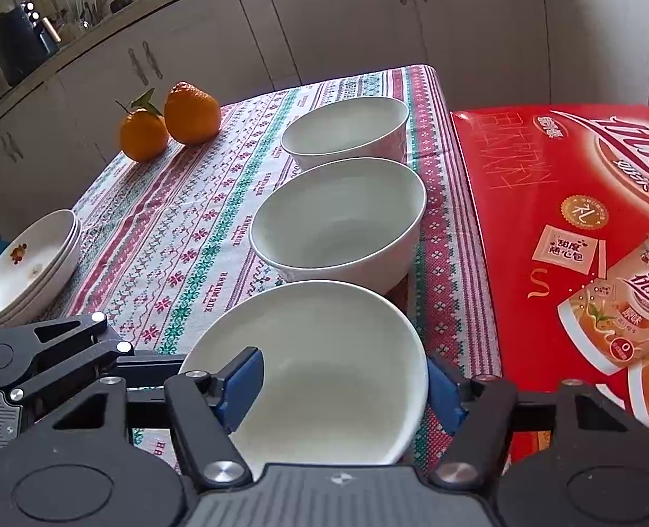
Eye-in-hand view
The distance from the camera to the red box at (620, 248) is 9 inches.
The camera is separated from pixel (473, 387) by 4 inches.
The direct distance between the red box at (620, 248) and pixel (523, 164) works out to 5 inches.
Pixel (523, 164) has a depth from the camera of 12 inches.
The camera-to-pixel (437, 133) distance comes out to 14 inches.
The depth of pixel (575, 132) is 13 inches.
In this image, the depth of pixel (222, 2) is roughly 36 inches.
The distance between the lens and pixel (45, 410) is 6 inches.
